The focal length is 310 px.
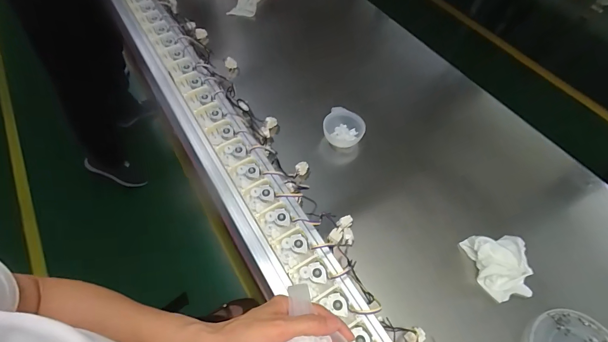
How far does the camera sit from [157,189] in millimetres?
1527

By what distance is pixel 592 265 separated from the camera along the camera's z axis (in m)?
0.751

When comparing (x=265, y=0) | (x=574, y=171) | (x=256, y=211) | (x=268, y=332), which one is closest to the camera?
(x=268, y=332)

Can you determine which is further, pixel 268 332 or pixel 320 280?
pixel 320 280

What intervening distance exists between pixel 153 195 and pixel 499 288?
1.430 meters

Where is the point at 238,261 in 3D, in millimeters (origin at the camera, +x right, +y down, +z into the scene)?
(-300, 414, 1419)

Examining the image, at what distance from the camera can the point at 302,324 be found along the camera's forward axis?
29.4 cm

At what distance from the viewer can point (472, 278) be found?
2.073ft

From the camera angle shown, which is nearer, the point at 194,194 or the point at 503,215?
the point at 503,215

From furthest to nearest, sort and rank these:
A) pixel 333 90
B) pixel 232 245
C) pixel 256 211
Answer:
pixel 333 90
pixel 232 245
pixel 256 211

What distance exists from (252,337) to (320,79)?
1.570 m

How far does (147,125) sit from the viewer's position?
1570 mm

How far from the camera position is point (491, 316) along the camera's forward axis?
0.582 meters

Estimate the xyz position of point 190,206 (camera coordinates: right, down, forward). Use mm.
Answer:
(-562, 176, 1531)

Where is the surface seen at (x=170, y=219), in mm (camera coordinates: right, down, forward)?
(-646, 236, 1500)

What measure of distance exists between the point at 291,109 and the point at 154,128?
742 mm

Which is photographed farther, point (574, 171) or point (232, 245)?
point (232, 245)

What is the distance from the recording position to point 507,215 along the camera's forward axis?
32.33 inches

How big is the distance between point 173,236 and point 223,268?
29.8 centimetres

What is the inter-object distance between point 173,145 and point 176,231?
1.443 ft

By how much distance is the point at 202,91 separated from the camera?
24.10 inches

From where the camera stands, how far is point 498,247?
60.3cm

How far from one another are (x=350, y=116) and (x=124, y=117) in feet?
4.202
